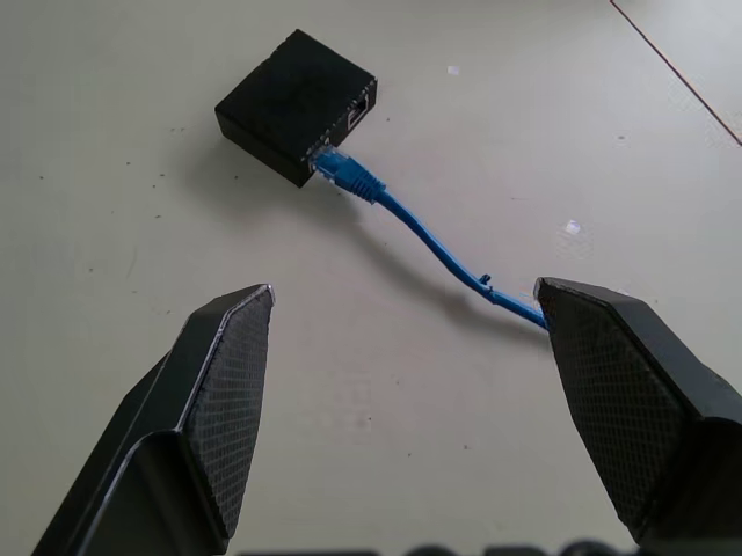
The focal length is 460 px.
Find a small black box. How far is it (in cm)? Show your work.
Location: (299, 103)
Edges: (251, 155), (340, 55)
Apparent size = √((340 - 251)² + (155 - 55)²) = 134 px
Physical size ≈ 5.8 cm
Distance from the camera = focal length · physical size / apparent size = 460 · 5.8 / 134 = 19.9 cm
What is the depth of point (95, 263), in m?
0.179
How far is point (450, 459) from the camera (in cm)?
16.4
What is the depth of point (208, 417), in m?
0.065
